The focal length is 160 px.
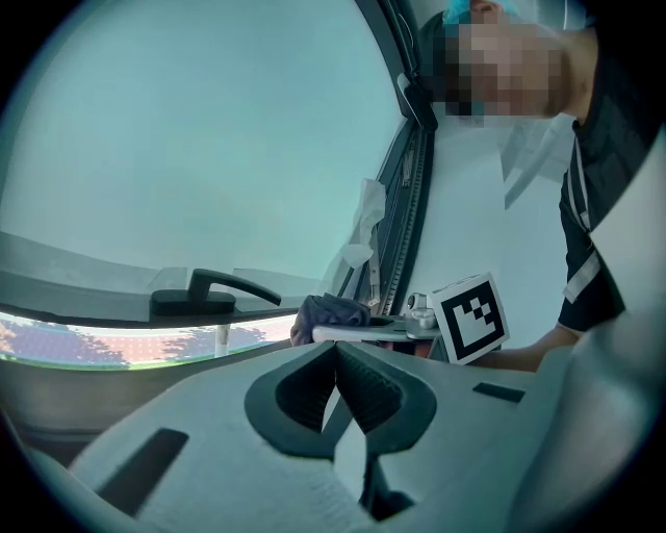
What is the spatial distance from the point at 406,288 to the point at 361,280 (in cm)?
14.5

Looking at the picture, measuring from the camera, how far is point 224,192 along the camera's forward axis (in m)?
0.18

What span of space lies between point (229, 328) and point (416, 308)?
0.28m

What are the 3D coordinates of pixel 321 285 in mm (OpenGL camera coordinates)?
(-38, -68, -470)

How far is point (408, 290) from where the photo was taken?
44.9cm

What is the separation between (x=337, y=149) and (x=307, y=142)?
8.9 cm

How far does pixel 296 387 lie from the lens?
0.07 meters

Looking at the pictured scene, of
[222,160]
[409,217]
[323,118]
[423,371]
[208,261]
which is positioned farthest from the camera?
[409,217]

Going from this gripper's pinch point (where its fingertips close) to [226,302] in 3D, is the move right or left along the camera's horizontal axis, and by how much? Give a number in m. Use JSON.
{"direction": "left", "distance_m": 0.168}

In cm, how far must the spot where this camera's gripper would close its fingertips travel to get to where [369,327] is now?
5.6

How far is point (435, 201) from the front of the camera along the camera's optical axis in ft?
1.44

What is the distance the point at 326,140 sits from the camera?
0.880 ft

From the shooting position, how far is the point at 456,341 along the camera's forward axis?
98mm

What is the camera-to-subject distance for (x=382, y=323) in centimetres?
17.0

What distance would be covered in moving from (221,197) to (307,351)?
217 mm

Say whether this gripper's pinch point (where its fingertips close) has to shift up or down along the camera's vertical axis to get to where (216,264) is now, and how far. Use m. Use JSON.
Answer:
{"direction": "up", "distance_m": 0.051}

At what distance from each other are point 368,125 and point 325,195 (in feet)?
0.83

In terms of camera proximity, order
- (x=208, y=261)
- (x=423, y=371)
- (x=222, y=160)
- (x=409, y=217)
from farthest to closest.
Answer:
1. (x=409, y=217)
2. (x=208, y=261)
3. (x=222, y=160)
4. (x=423, y=371)

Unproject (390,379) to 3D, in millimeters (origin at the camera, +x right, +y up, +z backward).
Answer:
(26, -54, -61)

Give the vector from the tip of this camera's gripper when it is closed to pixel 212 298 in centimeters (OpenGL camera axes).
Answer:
(-17.8, 0.4, -7.7)

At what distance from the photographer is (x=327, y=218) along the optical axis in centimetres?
36.6

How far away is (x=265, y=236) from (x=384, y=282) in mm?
345

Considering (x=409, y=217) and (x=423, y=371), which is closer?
(x=423, y=371)

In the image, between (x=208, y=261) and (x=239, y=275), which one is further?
(x=239, y=275)

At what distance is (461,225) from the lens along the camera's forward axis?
38.3 centimetres

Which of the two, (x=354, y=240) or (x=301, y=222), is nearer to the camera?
(x=301, y=222)

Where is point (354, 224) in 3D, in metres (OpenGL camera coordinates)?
(0.060, 0.112, -0.440)
